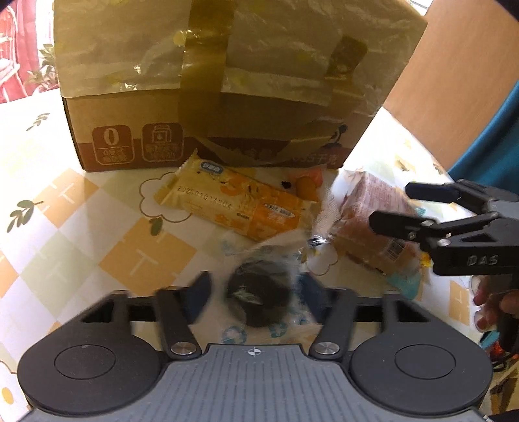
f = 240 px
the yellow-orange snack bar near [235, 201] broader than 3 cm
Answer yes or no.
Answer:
yes
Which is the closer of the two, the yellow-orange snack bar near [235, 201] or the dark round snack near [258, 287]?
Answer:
The dark round snack is the nearer one.
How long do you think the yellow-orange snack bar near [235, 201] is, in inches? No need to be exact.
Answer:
I'd say 4 in.
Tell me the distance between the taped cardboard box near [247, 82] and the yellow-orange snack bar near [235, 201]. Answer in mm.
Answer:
Around 88 mm.
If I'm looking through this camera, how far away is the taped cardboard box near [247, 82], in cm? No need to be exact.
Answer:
About 15 cm.
